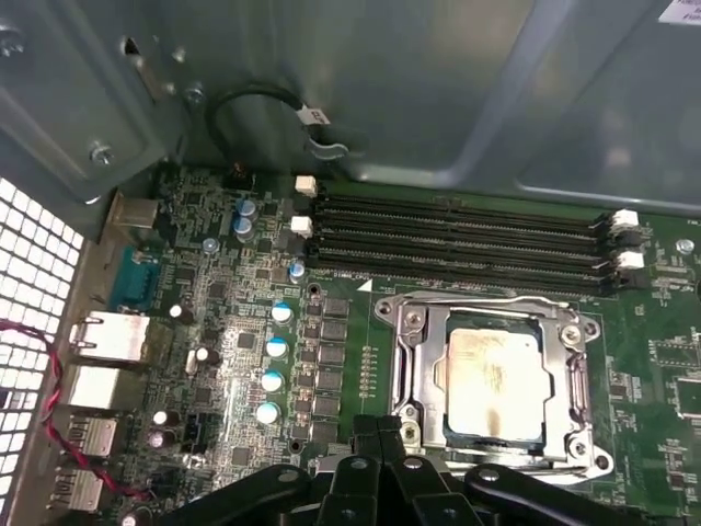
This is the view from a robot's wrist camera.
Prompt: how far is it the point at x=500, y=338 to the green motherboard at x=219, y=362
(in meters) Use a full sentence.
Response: The distance separating the point at x=500, y=338 and the green motherboard at x=219, y=362 is roughly 0.120 m.

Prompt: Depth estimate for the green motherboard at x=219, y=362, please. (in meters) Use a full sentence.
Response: The green motherboard at x=219, y=362 appears at a camera distance of 0.183 m.

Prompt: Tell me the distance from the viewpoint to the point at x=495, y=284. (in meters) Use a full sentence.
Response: Along the camera's viewing axis, the point at x=495, y=284 is 0.199 m out.

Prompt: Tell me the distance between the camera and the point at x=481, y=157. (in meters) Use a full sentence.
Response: The point at x=481, y=157 is at a depth of 0.190 m.

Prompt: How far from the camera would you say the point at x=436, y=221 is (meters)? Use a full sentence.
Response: The scene depth at the point at x=436, y=221 is 0.208 m.

